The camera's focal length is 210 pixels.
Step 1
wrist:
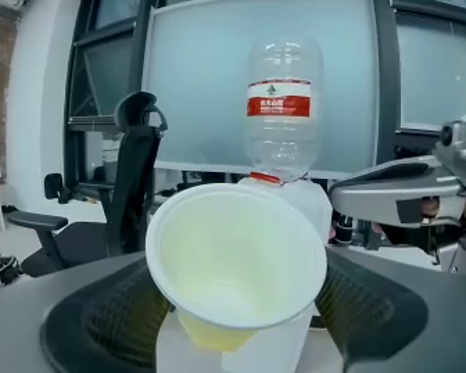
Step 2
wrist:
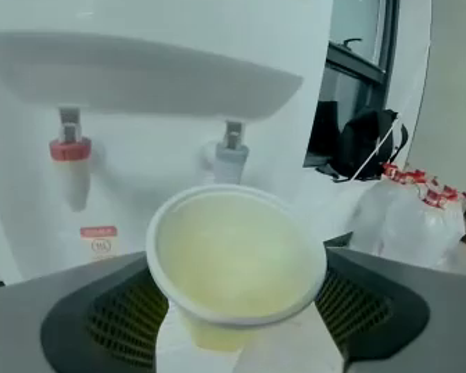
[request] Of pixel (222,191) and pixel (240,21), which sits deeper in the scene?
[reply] pixel (240,21)
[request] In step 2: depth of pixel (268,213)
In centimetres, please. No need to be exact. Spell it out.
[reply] ten centimetres
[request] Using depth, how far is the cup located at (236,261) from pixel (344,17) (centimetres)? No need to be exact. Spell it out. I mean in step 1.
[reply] one hundred fifty centimetres
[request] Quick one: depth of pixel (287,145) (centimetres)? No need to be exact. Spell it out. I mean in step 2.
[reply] twenty-one centimetres
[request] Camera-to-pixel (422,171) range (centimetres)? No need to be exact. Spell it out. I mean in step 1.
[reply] fifteen centimetres
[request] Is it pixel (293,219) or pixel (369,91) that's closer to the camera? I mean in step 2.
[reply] pixel (293,219)
